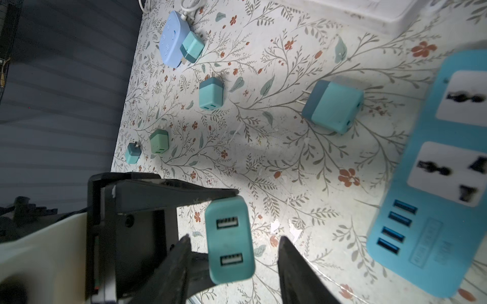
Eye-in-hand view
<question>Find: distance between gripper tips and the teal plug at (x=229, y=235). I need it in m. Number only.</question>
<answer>0.005</answer>
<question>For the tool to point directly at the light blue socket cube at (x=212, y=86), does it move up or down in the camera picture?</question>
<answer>up</answer>
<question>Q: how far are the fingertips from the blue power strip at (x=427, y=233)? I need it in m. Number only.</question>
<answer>0.139</answer>
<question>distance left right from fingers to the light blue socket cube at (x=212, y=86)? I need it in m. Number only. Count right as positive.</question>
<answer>-0.035</answer>
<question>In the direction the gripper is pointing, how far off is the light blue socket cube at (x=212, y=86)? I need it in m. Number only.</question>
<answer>0.248</answer>
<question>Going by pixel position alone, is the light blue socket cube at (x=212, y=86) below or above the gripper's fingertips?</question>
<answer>above</answer>
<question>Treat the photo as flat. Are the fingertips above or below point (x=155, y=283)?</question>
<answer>above</answer>
